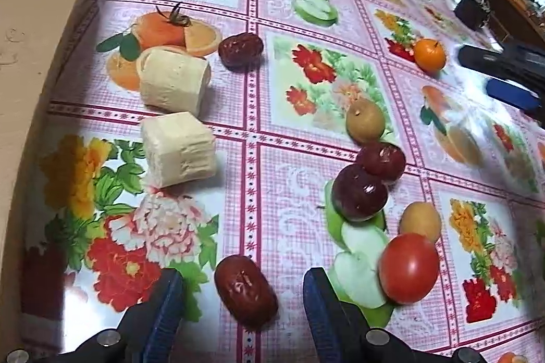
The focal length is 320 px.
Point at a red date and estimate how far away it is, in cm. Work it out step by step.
Location: (245, 292)
Edge pixels: (223, 259), (266, 322)
Size in the image = sqrt((266 - 223)^2 + (322 - 259)^2) = 76 px
Physical size: about 3.1 cm
Depth = focal length * physical size / size in the image = 320 * 3.1 / 76 = 13.1 cm
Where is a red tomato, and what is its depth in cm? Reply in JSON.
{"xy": [410, 261], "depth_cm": 13.3}
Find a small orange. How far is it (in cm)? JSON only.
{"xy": [430, 57], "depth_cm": 25.6}
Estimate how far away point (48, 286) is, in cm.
11.3
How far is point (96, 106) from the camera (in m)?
0.159
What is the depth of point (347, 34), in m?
0.258
